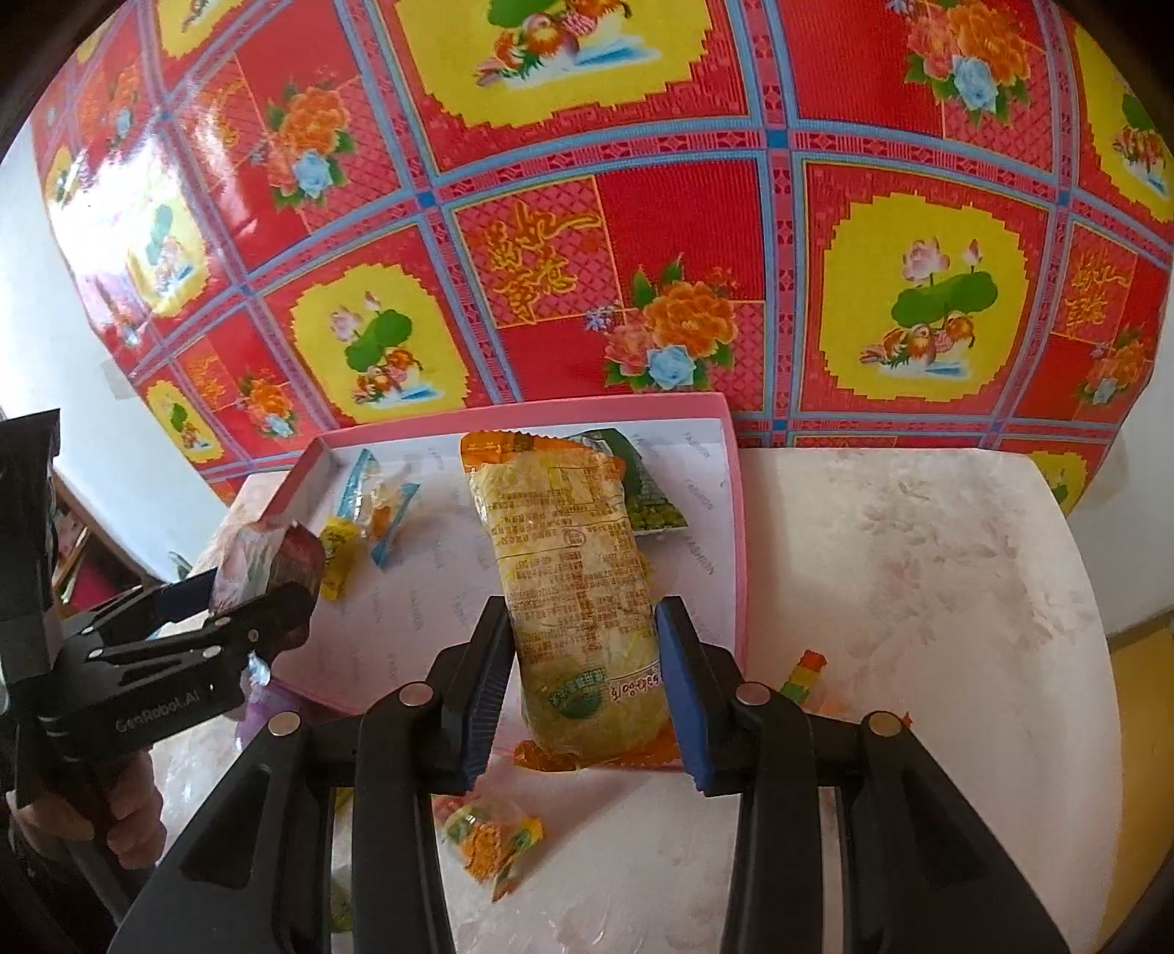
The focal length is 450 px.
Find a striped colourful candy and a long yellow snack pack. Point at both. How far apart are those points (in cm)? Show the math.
Striped colourful candy: pixel (803, 676), depth ≈ 14.0 cm
Long yellow snack pack: pixel (580, 586), depth ≈ 11.5 cm
Difference in the image plane ≈ 9.0 cm
Depth difference = 14.0 - 11.5 = 2.5 cm
Straight-line distance = √(difference in the image plane² + depth difference²) = √(9.0² + 2.5²) = 9.3 cm
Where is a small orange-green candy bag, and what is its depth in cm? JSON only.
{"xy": [492, 845], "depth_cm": 10.2}
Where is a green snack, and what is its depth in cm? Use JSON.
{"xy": [646, 499], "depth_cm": 19.1}
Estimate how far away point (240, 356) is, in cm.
24.2
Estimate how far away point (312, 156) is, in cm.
14.0
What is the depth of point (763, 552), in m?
0.186
